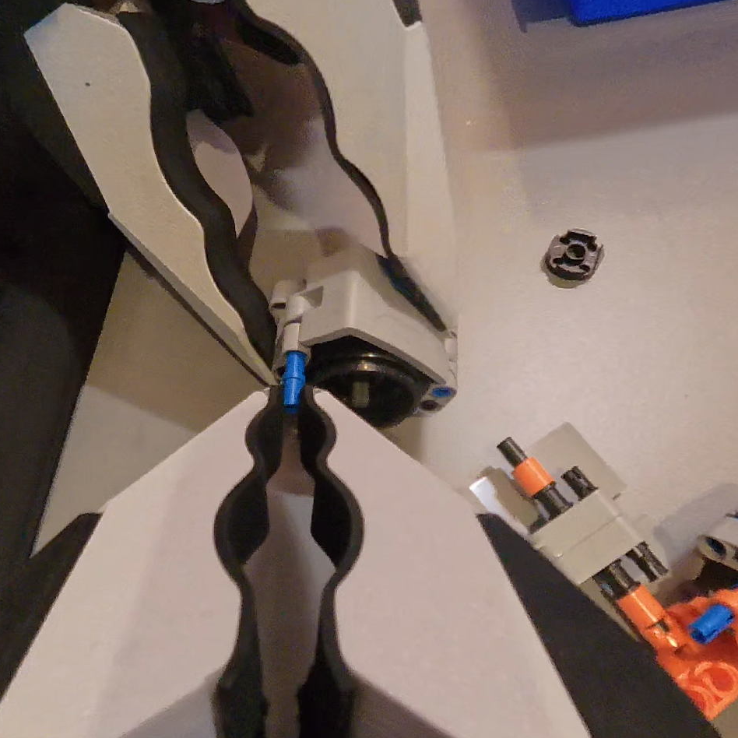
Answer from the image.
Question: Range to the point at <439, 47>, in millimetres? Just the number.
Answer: 256

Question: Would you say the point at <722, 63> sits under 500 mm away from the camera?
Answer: yep

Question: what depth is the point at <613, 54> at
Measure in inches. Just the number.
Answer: 10.0

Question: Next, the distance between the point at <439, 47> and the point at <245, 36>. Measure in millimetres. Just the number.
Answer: 92

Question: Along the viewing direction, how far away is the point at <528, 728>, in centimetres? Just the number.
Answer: 6.3

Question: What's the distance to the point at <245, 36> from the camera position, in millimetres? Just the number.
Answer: 189

